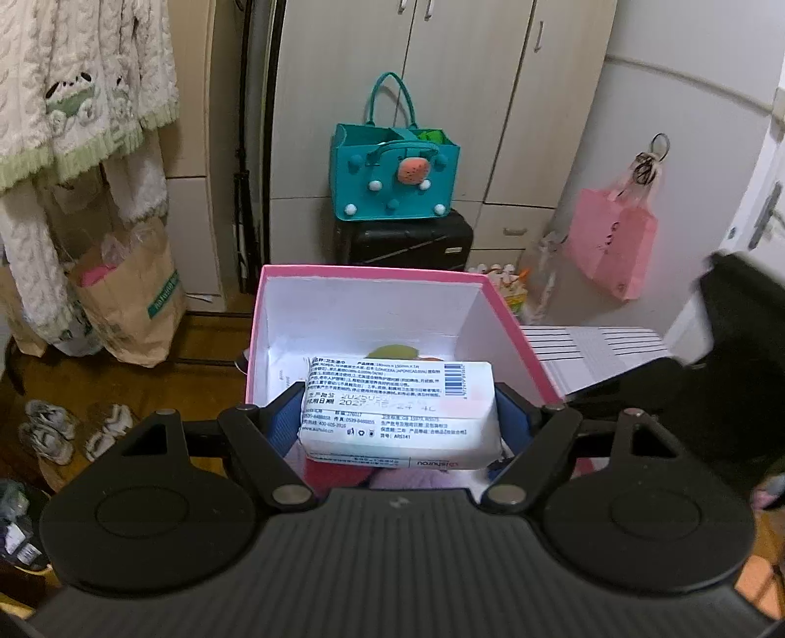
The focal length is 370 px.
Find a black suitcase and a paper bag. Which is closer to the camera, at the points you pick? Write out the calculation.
Black suitcase: pixel (403, 241), depth ≈ 86.4 cm
Paper bag: pixel (133, 305), depth ≈ 72.5 cm
Comparison: 72.5 < 86.4
Answer: paper bag
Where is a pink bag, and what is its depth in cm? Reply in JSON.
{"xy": [611, 241], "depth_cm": 93.2}
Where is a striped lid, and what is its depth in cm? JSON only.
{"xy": [589, 349], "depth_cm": 44.4}
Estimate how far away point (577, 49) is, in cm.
83.3
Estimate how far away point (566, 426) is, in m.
0.09
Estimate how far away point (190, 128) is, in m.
0.80
